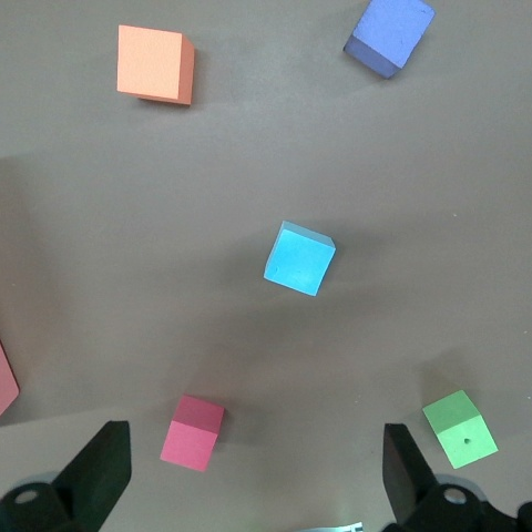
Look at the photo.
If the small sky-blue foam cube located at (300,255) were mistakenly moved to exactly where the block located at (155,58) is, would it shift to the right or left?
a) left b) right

a

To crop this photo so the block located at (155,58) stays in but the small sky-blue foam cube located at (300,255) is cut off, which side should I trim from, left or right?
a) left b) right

b

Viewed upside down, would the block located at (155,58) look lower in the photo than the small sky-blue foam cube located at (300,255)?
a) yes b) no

a

